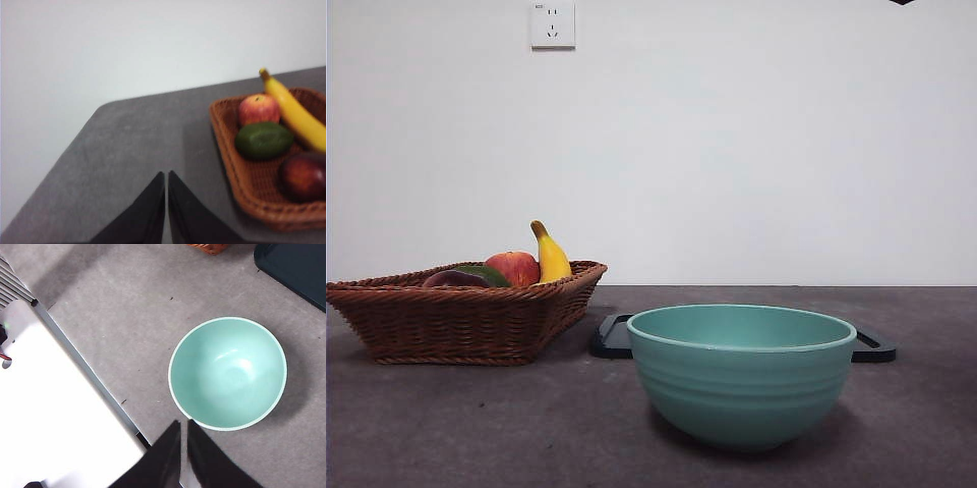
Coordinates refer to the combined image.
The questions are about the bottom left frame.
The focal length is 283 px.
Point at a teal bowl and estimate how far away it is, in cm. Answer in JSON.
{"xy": [228, 372], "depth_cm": 33.8}
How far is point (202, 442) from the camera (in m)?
0.098
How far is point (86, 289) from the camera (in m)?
0.459
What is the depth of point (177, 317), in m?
0.389
